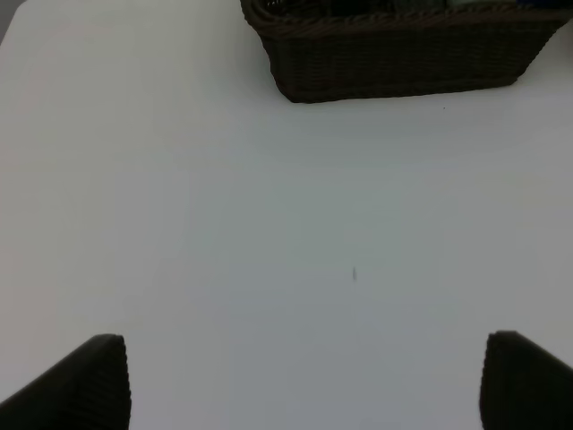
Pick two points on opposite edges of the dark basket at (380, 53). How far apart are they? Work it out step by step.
True size ~ 23.9 cm
Edges: (267, 51), (538, 51)
Size in the image = 538 - 267 = 271 px
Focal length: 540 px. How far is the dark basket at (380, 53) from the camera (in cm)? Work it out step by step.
Depth = focal length * true size / size in the image = 540 * 23.9 / 271 = 47.6 cm
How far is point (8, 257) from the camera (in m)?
0.428
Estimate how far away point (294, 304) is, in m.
0.407
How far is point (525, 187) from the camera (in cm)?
47.0
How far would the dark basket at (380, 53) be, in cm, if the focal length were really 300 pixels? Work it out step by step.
Depth = focal length * true size / size in the image = 300 * 23.9 / 271 = 26.5 cm
